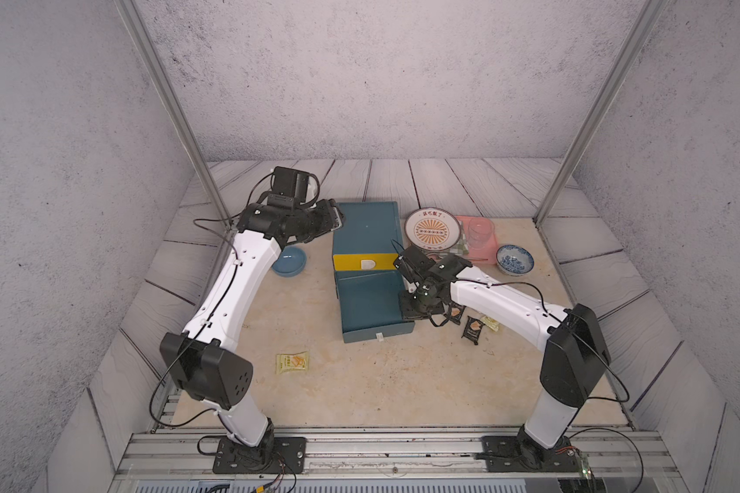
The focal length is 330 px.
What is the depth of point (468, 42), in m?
0.825
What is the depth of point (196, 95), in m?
0.915
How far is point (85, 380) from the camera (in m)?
0.639
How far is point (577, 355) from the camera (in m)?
0.456
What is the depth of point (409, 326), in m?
0.959
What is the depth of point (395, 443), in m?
0.770
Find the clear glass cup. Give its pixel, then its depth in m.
(480, 230), 1.145 m
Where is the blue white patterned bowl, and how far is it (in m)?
(514, 260), 1.089 m
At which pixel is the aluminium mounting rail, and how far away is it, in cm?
(332, 454), 76.1 cm
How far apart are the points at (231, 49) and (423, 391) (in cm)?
99.5
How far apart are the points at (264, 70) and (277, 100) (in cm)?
8.3
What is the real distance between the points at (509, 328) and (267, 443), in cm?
51.7
